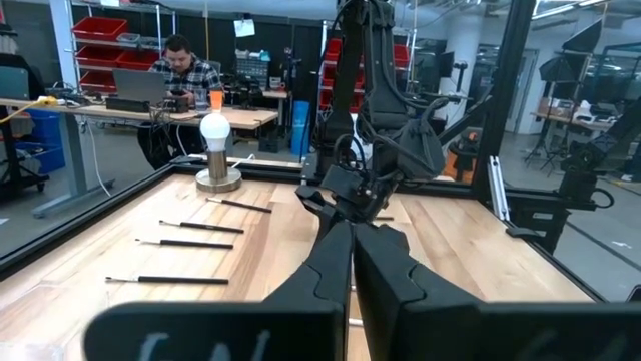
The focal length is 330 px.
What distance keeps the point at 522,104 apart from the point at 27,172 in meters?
5.489

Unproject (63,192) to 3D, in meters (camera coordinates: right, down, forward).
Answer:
(-2.165, 0.071, 2.676)

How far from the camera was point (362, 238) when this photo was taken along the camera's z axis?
93 mm

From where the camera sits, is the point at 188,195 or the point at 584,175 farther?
the point at 584,175

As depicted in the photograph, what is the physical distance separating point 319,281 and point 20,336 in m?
0.380

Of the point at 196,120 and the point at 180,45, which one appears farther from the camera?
the point at 180,45

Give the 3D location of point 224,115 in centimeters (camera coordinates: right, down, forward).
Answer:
(-65.2, -44.8, 214.7)

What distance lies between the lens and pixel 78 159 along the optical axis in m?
2.528

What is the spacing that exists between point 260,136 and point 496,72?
157.8cm

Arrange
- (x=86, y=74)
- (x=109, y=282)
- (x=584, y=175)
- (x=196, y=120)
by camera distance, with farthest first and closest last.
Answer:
(x=86, y=74), (x=196, y=120), (x=584, y=175), (x=109, y=282)

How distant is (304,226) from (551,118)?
4788 millimetres

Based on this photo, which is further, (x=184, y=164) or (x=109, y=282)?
(x=184, y=164)

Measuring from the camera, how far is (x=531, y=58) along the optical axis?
429.1 cm

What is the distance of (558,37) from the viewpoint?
4.122m

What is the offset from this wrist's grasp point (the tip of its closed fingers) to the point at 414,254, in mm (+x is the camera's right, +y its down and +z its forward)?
(131, 90, 392)

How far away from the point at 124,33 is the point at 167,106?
2833mm

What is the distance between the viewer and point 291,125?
400.6 cm

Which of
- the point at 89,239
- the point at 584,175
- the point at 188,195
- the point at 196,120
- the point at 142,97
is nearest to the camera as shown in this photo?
the point at 89,239

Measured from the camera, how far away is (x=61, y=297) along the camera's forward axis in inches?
13.70

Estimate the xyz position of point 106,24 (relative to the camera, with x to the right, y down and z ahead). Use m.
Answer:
(-2.701, -1.980, 4.002)

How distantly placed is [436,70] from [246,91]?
107.09 inches

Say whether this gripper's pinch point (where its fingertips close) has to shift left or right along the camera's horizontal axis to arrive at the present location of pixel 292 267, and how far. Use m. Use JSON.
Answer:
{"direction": "left", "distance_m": 0.051}

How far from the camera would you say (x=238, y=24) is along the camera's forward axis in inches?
170.45

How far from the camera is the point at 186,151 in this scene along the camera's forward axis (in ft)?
7.161

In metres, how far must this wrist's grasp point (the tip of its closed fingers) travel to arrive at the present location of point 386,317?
0.040

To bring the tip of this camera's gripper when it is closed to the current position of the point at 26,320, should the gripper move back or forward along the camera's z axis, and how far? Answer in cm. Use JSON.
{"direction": "forward", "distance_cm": 20.5}

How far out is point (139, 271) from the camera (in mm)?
403
